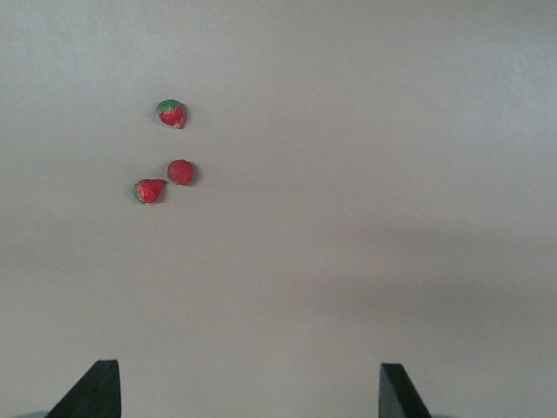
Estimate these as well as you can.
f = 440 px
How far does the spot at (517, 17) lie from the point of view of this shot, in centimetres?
In this image, the depth of the spot at (517, 17) is roughly 53.8 cm.
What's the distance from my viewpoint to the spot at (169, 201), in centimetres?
From where the picture was taken, the spot at (169, 201) is about 58.8 cm away.
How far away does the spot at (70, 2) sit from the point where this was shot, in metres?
The estimated depth of the spot at (70, 2) from the camera is 0.532 m.
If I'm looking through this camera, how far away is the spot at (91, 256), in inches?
The depth of the spot at (91, 256) is 23.7 in.
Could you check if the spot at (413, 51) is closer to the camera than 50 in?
yes
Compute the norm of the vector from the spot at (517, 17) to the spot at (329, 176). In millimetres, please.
As the crow flies, the spot at (517, 17) to the spot at (329, 176) is 302 mm.
